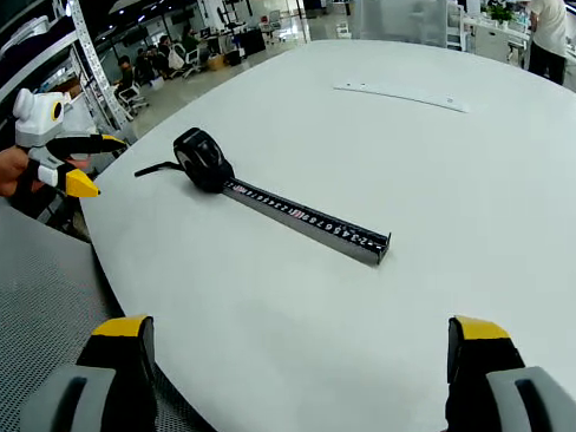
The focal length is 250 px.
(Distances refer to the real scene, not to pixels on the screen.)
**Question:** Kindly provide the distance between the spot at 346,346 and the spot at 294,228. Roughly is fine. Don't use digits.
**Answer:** One hundred thirty-eight millimetres.

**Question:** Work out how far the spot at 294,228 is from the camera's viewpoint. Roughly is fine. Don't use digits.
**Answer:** Two hundred seventy-five millimetres.

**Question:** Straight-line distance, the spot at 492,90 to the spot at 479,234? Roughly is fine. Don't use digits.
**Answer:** Four hundred ninety-two millimetres.

